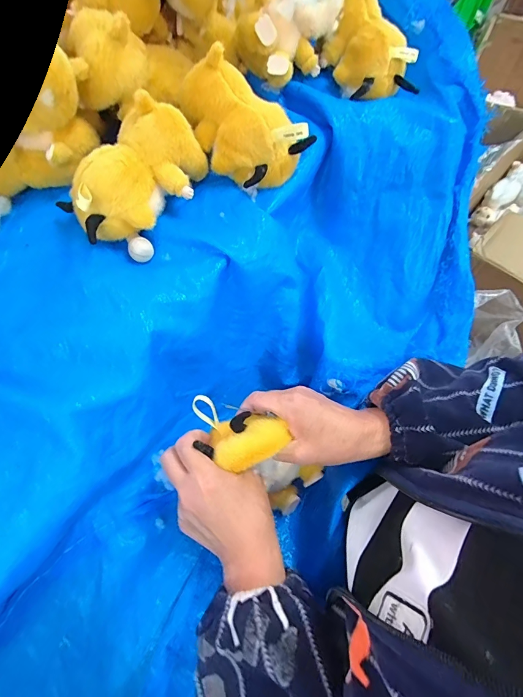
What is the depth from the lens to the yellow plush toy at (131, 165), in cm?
34.3
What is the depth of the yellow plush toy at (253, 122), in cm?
37.3
